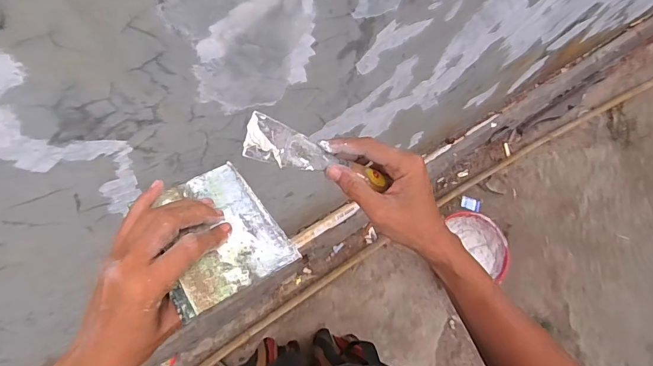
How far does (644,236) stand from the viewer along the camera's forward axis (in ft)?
5.05

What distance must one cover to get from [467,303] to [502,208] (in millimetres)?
1237

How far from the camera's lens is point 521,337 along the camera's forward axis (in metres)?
0.36

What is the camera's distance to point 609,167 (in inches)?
63.67

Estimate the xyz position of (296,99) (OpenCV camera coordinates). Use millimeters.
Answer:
(-46, -127, 626)

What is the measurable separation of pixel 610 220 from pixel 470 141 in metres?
0.60

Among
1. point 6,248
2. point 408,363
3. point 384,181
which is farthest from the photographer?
point 408,363

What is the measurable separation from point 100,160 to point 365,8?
1.240 feet

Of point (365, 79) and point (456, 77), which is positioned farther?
point (456, 77)

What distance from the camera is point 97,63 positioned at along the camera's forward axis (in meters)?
0.36

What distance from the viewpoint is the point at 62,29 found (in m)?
0.32

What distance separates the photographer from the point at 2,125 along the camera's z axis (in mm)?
358

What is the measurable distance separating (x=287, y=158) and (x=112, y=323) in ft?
0.58

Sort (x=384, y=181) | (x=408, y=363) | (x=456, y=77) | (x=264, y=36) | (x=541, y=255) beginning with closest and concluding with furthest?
(x=384, y=181) < (x=264, y=36) < (x=456, y=77) < (x=408, y=363) < (x=541, y=255)

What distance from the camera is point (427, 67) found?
83.2 centimetres

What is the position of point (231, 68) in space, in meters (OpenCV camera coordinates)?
(-0.112, -0.135, 0.478)

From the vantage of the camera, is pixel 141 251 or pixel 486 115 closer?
pixel 141 251

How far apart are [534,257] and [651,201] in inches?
21.19

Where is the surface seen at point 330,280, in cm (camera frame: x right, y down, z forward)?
(1.4, 33.1, 139.8)

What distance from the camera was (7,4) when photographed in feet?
0.92

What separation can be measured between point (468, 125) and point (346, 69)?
3.196ft

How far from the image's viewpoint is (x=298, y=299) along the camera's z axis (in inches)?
53.75

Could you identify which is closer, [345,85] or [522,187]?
[345,85]
